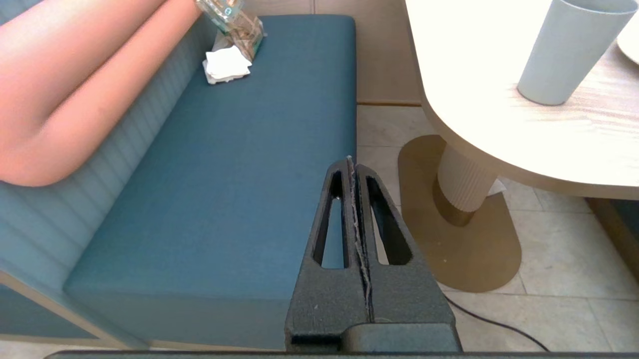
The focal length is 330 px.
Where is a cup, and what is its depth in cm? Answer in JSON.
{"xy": [567, 50], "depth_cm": 35.7}
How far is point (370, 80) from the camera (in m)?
1.633
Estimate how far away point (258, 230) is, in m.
0.649
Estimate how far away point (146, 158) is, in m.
0.800
